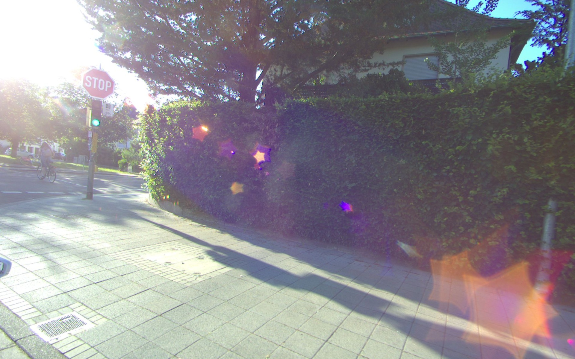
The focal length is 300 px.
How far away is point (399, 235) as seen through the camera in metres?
5.14

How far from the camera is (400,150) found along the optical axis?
16.4ft

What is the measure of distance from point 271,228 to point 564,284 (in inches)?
191

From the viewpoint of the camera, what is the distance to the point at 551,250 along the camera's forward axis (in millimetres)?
4048

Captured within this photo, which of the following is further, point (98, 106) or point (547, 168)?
point (98, 106)

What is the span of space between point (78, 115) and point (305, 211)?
32.6m

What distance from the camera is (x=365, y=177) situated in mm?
5348

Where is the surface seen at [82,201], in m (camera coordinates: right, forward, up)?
(-6.37, 9.14, -0.42)

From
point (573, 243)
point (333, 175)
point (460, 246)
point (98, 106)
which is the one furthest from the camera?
point (98, 106)

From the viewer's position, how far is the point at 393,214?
514 centimetres

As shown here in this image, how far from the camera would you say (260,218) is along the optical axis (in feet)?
22.2

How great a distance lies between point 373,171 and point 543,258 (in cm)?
261

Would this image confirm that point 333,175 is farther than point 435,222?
Yes

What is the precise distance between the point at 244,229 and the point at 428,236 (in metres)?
3.69

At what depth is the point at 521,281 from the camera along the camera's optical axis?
431cm

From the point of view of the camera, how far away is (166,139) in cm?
801

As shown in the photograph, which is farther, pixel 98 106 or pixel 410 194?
pixel 98 106

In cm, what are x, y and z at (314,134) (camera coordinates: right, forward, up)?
(50, 575, 100)

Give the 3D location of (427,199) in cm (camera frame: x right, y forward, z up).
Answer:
(227, 484, -19)

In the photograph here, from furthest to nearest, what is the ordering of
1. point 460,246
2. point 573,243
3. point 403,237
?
point 403,237 > point 460,246 > point 573,243

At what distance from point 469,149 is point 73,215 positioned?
27.1 feet

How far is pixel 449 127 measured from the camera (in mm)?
4632

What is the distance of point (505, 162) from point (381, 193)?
1828 millimetres
